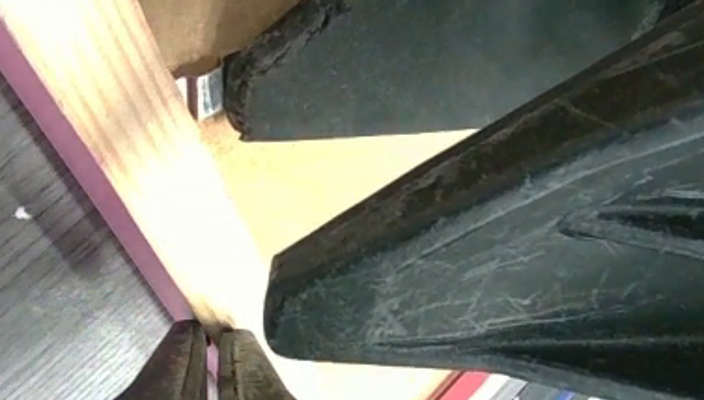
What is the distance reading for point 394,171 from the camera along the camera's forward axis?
0.638 ft

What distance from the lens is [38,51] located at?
0.344 feet

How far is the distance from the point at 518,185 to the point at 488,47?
0.055m

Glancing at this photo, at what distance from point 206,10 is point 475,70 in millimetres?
45

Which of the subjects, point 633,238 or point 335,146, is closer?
point 633,238

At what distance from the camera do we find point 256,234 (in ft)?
0.547

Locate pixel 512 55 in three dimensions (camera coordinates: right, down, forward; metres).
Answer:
(0.025, -0.023, 0.136)

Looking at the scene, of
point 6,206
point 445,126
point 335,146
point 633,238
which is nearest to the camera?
point 633,238

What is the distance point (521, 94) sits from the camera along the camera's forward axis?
0.142 metres

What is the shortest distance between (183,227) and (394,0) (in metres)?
0.053

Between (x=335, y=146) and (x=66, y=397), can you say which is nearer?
(x=66, y=397)

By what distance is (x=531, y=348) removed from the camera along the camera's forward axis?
0.339ft

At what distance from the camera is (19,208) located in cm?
12.1

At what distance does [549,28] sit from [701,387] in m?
0.059

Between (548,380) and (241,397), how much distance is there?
3.9cm

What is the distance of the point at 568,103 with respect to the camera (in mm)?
85

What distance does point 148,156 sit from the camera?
129mm

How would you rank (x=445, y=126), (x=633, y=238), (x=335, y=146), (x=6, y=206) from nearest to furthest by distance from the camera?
(x=633, y=238), (x=6, y=206), (x=445, y=126), (x=335, y=146)

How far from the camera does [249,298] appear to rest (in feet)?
0.544

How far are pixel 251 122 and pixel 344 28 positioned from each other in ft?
0.070

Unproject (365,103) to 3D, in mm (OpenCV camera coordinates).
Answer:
(2, -16, 135)

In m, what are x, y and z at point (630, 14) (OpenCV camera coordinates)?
(0.043, -0.029, 0.136)

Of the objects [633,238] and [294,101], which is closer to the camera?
[633,238]
